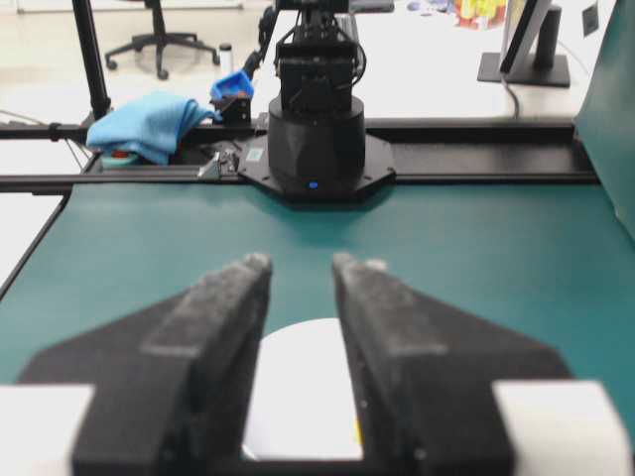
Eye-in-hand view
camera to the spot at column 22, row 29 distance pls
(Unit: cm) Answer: 409.1
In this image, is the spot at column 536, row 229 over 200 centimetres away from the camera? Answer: No.
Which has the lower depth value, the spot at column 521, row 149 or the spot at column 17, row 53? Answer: spot at column 521, row 149
